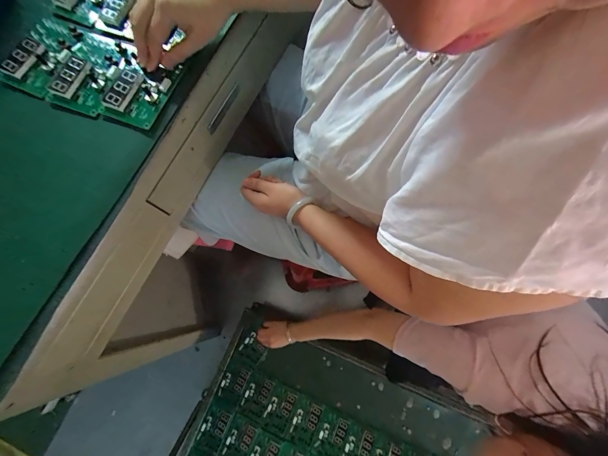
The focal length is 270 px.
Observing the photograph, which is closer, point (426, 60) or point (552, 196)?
point (552, 196)

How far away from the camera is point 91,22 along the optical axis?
41.8 centimetres

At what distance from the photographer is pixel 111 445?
0.92 metres

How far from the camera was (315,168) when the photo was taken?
33.6cm

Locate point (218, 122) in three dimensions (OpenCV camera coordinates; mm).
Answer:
(-146, -179, 464)

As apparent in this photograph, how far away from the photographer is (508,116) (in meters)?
0.12

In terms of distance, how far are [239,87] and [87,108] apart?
230 millimetres

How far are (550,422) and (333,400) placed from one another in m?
0.50

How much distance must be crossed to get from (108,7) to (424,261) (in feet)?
1.81

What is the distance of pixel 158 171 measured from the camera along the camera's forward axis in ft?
1.26

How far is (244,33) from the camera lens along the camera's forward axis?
437mm

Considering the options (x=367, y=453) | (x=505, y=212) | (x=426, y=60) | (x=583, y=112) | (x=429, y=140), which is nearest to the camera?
(x=583, y=112)

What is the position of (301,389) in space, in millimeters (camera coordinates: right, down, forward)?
(-7, 469, 791)

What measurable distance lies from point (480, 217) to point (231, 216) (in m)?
0.48

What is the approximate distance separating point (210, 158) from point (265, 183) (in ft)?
0.42

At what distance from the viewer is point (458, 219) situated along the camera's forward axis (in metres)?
0.16

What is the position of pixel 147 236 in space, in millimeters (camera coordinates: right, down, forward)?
(-244, 13, 424)

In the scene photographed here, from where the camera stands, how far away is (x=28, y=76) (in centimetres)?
38.2

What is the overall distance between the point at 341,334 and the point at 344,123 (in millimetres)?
538

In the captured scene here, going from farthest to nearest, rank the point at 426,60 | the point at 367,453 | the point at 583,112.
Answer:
the point at 367,453, the point at 426,60, the point at 583,112

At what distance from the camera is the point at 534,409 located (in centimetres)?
42.8

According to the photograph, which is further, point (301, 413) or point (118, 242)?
point (301, 413)

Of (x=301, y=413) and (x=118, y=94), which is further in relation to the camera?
(x=301, y=413)
